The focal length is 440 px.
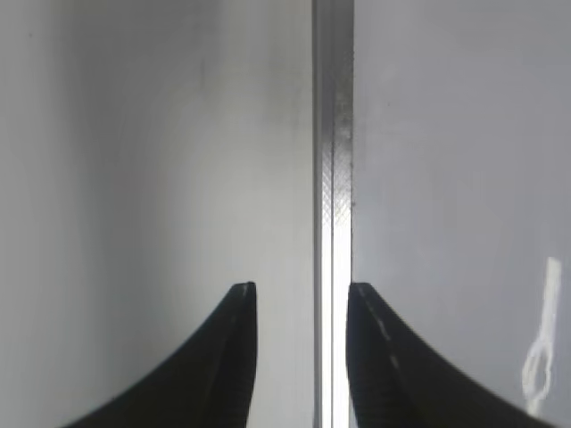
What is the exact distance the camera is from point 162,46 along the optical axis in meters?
0.224

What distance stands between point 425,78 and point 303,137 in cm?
7.1

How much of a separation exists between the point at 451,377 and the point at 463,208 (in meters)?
0.188

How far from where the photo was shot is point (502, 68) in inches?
9.20

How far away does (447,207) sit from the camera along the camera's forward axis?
0.245 metres

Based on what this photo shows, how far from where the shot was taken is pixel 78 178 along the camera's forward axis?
0.758 feet

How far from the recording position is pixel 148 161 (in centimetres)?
23.3

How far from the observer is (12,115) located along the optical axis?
0.727 ft

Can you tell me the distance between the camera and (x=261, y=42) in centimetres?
22.7

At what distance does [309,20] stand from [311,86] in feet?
0.107

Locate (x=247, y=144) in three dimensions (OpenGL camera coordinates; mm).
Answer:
(-20, 29, -235)

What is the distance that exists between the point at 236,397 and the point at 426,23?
206 mm

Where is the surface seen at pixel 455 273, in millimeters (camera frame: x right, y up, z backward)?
(97, -42, -253)

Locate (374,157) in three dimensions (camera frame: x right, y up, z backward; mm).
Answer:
(48, 23, -240)

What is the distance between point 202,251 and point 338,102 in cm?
11.0

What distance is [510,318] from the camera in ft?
0.855

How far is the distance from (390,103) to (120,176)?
0.148 m

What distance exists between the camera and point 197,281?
0.803ft
